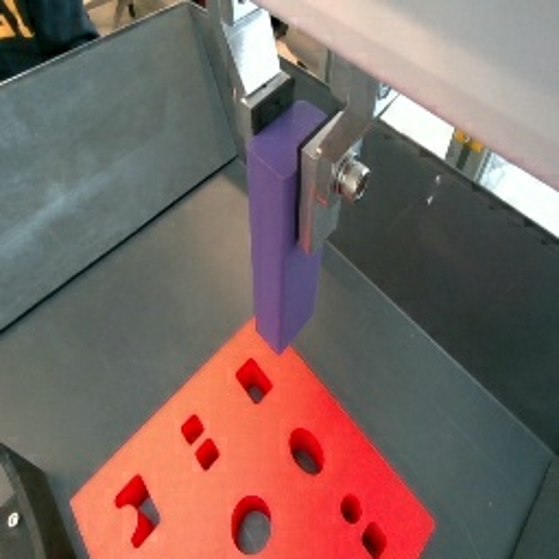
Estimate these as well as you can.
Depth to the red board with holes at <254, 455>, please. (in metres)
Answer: ~0.317 meters
